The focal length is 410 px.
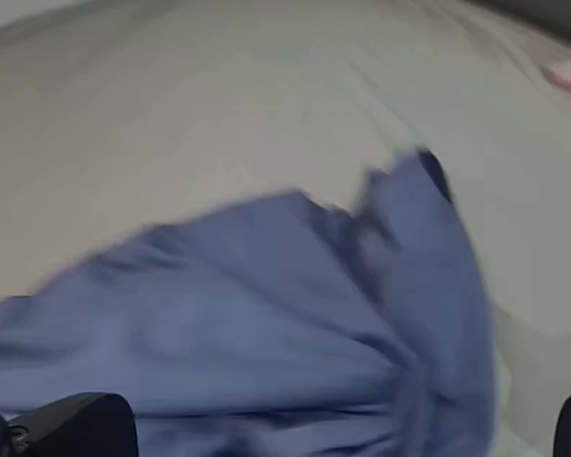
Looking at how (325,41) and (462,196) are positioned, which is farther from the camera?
(325,41)

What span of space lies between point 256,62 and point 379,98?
0.634 feet

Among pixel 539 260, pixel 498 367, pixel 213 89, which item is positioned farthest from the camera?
pixel 213 89

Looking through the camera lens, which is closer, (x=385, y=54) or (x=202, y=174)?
(x=202, y=174)

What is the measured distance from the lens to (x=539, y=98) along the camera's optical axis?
49.7 centimetres

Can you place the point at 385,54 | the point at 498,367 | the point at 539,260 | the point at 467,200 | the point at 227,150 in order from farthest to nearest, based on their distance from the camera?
the point at 385,54, the point at 227,150, the point at 467,200, the point at 539,260, the point at 498,367

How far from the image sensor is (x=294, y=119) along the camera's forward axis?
0.430 metres

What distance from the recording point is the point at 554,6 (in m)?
0.660

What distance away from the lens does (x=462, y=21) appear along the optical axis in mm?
754

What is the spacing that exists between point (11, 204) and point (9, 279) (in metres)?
0.098

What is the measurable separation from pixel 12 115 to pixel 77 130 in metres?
0.139

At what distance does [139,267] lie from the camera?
0.269 m

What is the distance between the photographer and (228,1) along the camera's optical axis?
2.719 feet

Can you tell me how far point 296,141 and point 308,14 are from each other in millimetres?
486

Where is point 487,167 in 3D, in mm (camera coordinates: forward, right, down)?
(371, 201, -60)

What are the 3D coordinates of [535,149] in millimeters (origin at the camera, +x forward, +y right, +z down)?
(398, 282, -89)

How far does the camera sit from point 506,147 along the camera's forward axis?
0.397m

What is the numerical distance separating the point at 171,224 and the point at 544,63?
27.46 inches

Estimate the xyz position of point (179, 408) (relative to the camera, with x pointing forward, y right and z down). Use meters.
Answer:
(0.177, -0.051, 0.083)

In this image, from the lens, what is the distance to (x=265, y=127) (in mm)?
419

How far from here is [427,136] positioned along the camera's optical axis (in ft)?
1.338

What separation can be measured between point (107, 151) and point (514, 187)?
407mm

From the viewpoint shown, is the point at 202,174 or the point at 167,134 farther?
the point at 167,134
